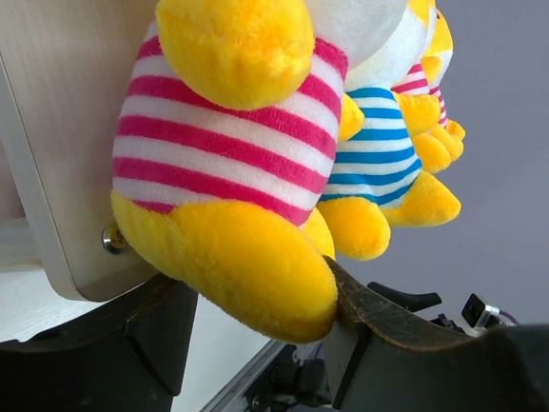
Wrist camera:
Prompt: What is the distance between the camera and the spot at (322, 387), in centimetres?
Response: 71.6

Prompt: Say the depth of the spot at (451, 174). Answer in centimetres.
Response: 80.1

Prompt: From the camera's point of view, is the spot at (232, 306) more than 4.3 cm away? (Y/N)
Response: Y

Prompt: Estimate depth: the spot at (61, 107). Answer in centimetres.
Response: 11.6

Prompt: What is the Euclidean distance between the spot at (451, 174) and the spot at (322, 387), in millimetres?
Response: 518

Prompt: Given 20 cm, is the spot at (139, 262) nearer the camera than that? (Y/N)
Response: Y

